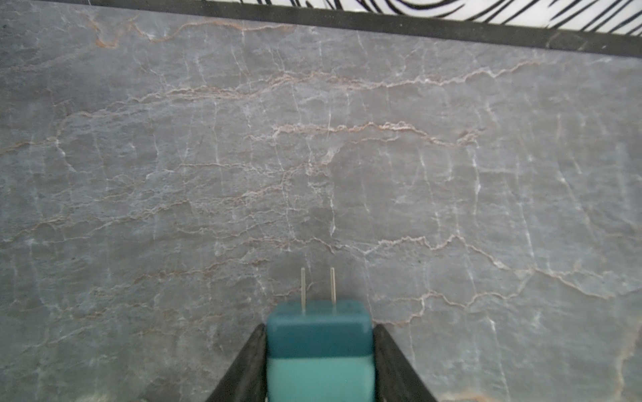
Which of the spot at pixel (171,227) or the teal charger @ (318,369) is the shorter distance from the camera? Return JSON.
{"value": "teal charger @ (318,369)"}
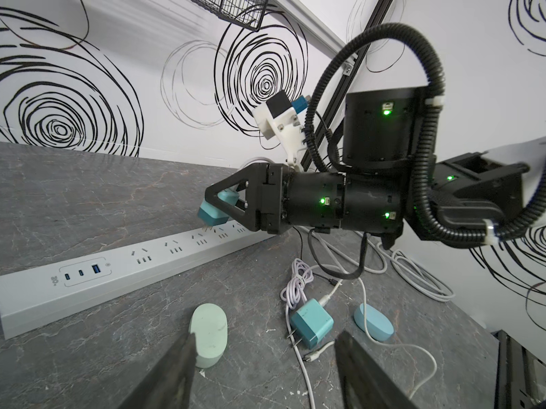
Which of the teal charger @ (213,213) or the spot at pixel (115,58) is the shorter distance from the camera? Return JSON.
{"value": "teal charger @ (213,213)"}
